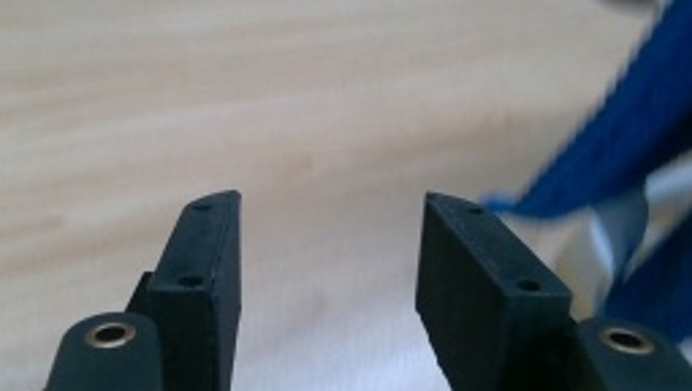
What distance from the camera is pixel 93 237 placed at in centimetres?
19.3

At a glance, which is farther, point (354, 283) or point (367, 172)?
point (367, 172)

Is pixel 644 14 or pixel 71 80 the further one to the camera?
pixel 644 14

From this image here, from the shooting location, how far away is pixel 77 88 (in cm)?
24.4

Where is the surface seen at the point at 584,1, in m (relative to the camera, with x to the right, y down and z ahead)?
(0.149, -0.123, 0.396)

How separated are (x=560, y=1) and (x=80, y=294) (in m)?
0.340

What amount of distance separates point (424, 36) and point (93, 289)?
8.83 inches

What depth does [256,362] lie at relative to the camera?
0.572 feet

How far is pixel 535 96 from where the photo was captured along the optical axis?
1.007 feet

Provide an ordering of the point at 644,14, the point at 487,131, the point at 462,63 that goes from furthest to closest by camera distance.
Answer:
1. the point at 644,14
2. the point at 462,63
3. the point at 487,131

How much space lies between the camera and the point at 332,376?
0.177m

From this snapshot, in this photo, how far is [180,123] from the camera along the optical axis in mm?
242

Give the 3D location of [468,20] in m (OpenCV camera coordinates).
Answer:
(0.068, -0.100, 0.349)

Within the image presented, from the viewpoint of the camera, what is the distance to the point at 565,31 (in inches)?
14.21

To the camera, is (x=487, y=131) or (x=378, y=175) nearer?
(x=378, y=175)

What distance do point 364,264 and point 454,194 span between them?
0.057 meters

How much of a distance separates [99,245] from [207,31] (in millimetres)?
144

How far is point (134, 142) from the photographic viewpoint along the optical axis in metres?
0.229

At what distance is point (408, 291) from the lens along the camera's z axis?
0.672 feet

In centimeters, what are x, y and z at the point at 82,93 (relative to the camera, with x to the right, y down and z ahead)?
(-11.4, -4.4, 24.3)

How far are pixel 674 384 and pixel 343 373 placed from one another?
0.124 metres

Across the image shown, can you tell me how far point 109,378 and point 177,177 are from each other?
16.9 centimetres

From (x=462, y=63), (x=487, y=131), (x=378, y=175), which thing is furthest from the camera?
(x=462, y=63)
